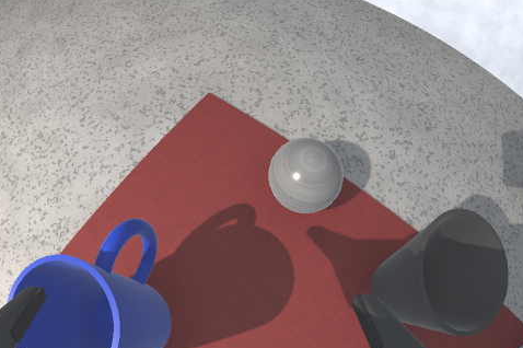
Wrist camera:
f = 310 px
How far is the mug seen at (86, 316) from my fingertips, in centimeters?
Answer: The fingertips are 15.9 centimeters from the mug seen at (86, 316).
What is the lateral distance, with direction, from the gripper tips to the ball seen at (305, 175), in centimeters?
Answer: About 6.3 centimeters right, I think.
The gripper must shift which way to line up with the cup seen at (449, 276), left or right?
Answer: Right!
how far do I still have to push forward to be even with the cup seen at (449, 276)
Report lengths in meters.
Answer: About 0.077 meters, forward only.
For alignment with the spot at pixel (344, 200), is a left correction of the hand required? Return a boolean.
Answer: false
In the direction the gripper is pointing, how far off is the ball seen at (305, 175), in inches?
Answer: 4.7 inches or so.
